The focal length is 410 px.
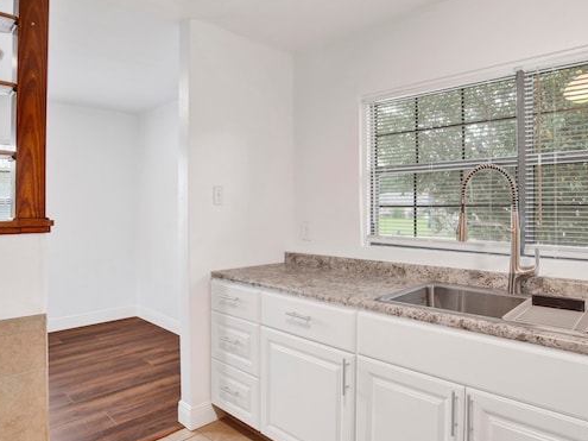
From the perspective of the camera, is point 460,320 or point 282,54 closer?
point 460,320

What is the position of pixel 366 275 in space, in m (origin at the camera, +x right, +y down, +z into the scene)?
(0.42, 0.32, 2.40)

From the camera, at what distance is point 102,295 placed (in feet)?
14.9

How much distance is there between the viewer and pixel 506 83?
6.43 feet

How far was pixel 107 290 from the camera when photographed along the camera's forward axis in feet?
15.0

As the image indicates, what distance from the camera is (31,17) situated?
176 centimetres

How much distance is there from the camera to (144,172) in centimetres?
457

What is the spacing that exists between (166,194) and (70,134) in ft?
3.76

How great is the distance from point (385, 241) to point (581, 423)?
1.36 m

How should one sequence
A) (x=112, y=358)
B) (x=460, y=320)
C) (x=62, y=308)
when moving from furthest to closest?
(x=62, y=308), (x=112, y=358), (x=460, y=320)

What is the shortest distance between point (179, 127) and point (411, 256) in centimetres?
152

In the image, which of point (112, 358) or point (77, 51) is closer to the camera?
point (77, 51)

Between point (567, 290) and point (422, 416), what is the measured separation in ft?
2.75

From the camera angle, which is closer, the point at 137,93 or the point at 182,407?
the point at 182,407

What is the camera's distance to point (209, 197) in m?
2.46

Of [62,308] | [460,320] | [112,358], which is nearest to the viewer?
[460,320]

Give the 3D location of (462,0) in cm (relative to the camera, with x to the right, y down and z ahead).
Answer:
(85, -111, 203)

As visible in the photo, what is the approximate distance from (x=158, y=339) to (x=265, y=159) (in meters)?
2.23

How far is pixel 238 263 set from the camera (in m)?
2.60

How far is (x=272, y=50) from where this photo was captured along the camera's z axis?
277 centimetres

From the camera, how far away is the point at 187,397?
7.99 ft

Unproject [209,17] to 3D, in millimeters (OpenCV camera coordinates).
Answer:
(-478, -1155, 2325)

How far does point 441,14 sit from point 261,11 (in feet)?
3.16
